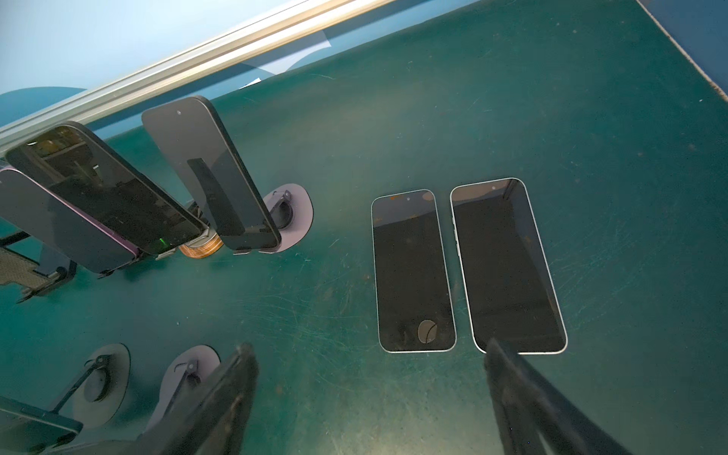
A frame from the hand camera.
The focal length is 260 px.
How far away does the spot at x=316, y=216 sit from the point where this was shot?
The spot at x=316, y=216 sits about 315 millimeters away.
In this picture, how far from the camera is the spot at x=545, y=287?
It's about 224 millimeters away.
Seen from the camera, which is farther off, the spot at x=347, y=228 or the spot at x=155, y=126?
The spot at x=347, y=228 is more distant.
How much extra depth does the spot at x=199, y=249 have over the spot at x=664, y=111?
About 84 millimeters.
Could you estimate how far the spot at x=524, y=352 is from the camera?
Roughly 213 millimeters from the viewpoint.
